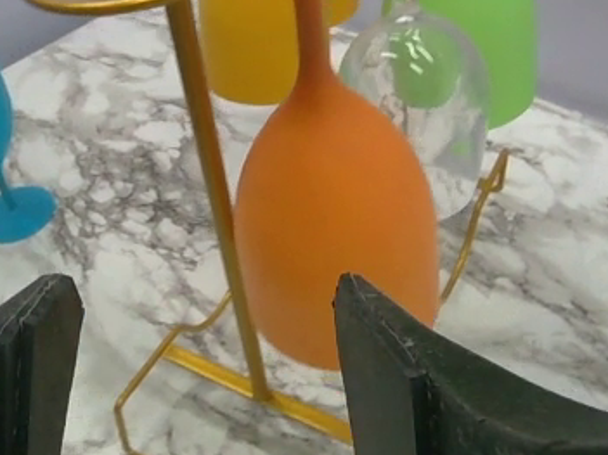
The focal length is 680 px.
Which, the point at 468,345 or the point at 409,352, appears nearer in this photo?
the point at 409,352

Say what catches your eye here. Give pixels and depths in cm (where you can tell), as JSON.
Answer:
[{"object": "orange glass", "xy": [336, 198]}, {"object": "rack post", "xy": [217, 163], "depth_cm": 28.1}]

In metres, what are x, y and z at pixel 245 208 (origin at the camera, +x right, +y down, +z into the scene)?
(-0.022, -0.007, 0.247)

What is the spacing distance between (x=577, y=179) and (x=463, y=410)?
570 millimetres

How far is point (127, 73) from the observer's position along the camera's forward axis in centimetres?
76.4

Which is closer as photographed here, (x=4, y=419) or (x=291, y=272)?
(x=4, y=419)

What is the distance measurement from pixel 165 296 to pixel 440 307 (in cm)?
21.0

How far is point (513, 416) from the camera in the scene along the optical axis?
7.5cm

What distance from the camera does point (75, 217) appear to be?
0.601m

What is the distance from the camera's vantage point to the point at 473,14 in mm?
333

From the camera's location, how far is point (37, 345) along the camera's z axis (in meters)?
0.112

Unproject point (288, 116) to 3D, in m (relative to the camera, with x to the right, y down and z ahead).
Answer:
(-0.005, -0.037, 0.225)

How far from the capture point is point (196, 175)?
0.633m

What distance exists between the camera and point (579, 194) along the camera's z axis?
23.13 inches

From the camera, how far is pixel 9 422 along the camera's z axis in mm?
99

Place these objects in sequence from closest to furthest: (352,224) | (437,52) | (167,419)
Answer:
(352,224)
(437,52)
(167,419)

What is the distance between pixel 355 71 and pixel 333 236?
0.101m

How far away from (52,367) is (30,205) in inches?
21.02
